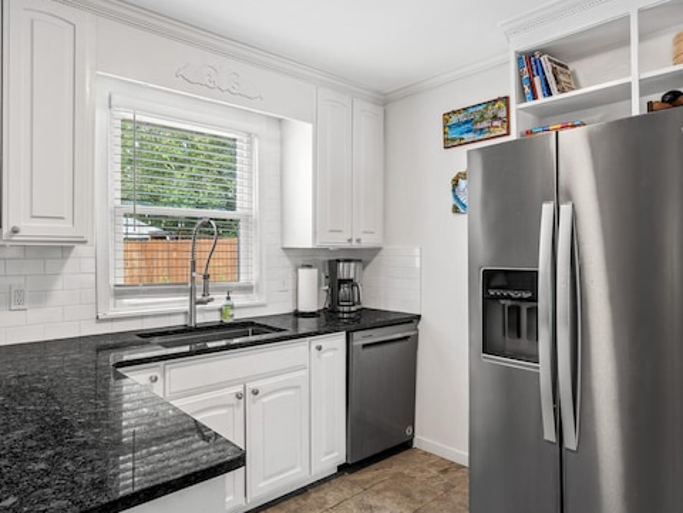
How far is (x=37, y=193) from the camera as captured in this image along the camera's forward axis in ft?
6.32

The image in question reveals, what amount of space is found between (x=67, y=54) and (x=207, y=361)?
1483mm

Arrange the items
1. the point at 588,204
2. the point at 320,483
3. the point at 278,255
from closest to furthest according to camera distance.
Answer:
the point at 588,204
the point at 320,483
the point at 278,255

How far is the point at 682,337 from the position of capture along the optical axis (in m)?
1.58

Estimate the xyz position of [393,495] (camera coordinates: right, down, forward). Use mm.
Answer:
(281, 1314, 2667)

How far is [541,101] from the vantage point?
242 cm

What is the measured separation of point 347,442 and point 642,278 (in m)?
1.86

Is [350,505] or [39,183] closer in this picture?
[39,183]

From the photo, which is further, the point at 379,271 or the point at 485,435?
the point at 379,271

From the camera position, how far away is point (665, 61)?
2301mm

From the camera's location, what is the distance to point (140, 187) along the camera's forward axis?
2626 mm

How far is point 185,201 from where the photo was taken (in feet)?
9.30

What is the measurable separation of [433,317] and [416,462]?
94 centimetres

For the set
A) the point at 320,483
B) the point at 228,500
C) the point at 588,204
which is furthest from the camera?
the point at 320,483

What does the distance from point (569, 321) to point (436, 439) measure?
1.79m

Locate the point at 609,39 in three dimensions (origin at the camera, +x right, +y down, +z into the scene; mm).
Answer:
(1277, -1039, 2423)

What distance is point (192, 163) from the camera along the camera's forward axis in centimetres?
286

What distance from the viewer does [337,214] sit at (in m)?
3.24

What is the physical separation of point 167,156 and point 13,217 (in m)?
1.02

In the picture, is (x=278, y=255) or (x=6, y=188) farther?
(x=278, y=255)

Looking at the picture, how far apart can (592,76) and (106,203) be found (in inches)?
102

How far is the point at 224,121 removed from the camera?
294 cm

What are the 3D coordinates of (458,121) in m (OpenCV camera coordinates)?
(0.75, -0.86, 3.17)
